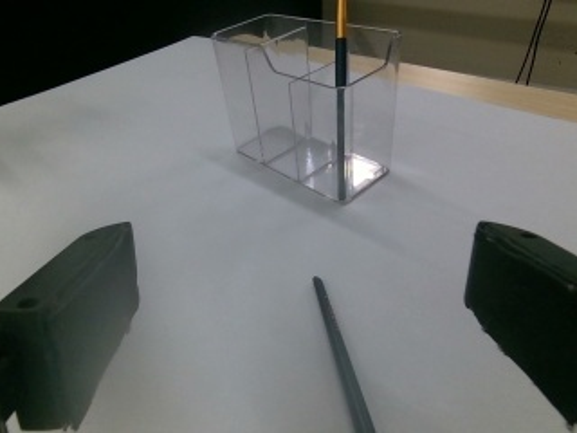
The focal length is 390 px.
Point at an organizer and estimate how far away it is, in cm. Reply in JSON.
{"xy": [312, 128], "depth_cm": 25.3}
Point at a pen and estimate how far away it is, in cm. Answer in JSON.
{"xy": [352, 392], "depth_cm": 17.0}
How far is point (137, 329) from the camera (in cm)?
21.6
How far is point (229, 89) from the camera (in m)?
0.306
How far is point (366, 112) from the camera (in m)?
0.243
